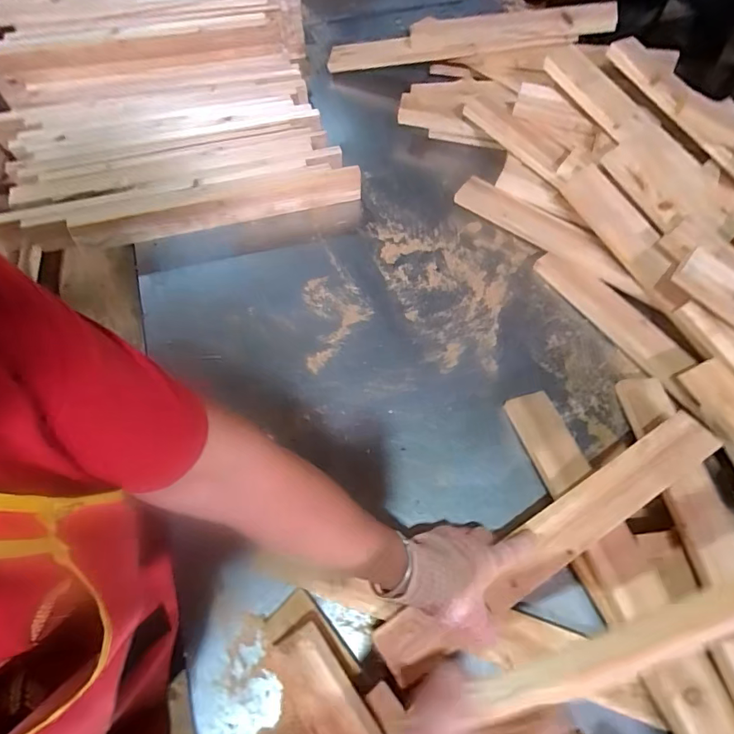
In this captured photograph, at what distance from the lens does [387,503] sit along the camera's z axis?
0.594 meters

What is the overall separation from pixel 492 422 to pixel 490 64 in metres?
0.747

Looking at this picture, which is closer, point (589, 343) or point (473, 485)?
point (473, 485)

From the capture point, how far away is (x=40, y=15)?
87.4cm

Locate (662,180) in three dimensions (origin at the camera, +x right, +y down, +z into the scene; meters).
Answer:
(0.458, -0.288, 0.685)

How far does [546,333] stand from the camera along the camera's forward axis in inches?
28.07

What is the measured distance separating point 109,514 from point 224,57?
0.967 m

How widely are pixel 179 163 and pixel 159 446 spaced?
2.170ft

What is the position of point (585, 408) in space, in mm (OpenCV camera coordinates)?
(325, 61, 663)

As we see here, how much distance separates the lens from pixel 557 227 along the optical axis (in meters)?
0.773

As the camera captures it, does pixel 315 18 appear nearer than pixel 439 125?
No

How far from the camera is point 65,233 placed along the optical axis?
0.725 meters

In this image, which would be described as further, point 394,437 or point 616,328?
point 616,328

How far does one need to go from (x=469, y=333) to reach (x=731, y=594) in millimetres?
459

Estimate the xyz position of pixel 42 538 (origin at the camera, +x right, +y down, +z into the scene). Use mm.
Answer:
(-168, 89, 231)

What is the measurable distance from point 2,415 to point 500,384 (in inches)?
23.23

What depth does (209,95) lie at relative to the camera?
0.871 meters

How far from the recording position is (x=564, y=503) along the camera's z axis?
54.5 centimetres

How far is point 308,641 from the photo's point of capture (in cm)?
46.8

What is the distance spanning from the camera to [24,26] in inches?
34.44

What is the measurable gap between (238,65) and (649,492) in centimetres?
104.9

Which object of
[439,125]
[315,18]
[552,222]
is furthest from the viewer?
[315,18]

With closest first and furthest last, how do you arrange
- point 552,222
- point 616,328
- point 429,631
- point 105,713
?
1. point 105,713
2. point 429,631
3. point 616,328
4. point 552,222
